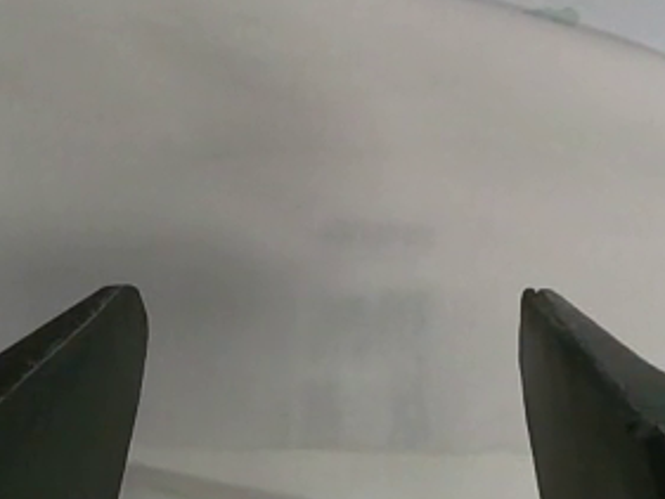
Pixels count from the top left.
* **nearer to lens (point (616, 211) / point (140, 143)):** point (140, 143)
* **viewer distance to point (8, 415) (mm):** 96
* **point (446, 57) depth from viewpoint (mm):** 206
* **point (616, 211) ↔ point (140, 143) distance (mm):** 120
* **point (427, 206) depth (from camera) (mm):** 212
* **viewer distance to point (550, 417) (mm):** 125
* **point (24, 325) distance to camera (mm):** 185
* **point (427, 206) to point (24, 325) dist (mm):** 89
